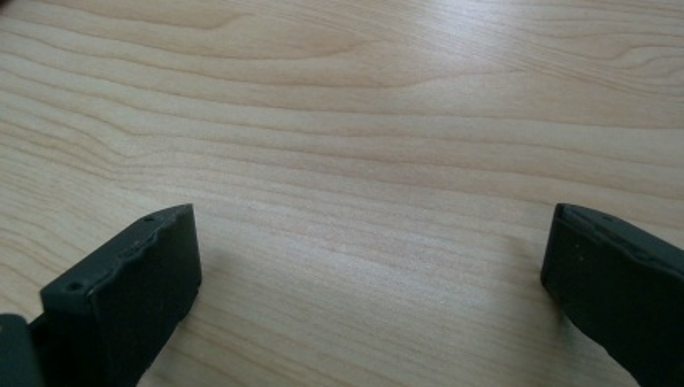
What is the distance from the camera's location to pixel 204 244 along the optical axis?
103 mm

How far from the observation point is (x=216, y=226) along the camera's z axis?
10.5 cm

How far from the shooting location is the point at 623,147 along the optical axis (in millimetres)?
116

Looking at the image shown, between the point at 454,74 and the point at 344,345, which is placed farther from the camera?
the point at 454,74

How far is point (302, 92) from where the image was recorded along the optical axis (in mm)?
127

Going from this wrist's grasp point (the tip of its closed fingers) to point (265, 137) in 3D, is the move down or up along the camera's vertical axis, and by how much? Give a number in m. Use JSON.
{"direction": "up", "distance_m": 0.027}

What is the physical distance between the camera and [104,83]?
0.130 meters

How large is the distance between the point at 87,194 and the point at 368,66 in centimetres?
10.5

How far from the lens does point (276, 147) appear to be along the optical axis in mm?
117

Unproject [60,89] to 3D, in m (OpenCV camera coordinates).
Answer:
(-0.104, -0.039, 0.129)

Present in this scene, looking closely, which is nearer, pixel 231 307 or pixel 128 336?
pixel 128 336

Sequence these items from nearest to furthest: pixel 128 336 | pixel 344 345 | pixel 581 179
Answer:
pixel 128 336 → pixel 344 345 → pixel 581 179

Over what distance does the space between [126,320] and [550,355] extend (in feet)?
0.321

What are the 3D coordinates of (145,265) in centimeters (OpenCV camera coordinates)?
(-3.7, 1.4, 6.6)

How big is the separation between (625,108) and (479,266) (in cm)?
8.4

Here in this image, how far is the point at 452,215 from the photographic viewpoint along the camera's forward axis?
0.106m

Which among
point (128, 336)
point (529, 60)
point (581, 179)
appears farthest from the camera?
point (529, 60)

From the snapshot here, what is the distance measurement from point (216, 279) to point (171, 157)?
0.046 meters

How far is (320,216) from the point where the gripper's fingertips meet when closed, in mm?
16

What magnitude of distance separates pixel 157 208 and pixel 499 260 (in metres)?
0.103

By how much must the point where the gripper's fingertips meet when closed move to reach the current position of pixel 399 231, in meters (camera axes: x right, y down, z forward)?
(0.008, 0.003, -0.008)

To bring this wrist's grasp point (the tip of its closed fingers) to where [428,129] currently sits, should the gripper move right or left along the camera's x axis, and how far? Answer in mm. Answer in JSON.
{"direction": "right", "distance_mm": 21}

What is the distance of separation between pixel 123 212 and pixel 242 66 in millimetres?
67

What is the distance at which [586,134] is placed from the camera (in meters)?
0.119

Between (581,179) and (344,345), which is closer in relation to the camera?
(344,345)

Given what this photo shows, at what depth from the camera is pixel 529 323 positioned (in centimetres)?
9.3

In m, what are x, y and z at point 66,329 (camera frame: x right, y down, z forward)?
(-0.043, 0.021, 0.055)
